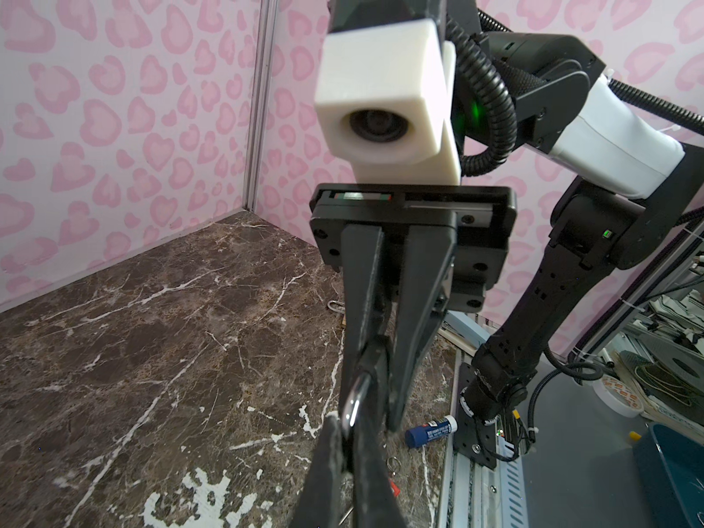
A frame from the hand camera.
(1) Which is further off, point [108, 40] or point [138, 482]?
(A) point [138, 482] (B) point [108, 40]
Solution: (B)
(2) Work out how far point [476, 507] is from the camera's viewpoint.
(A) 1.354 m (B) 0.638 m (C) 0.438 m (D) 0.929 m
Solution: (C)
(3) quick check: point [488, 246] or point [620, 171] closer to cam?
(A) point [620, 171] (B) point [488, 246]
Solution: (B)
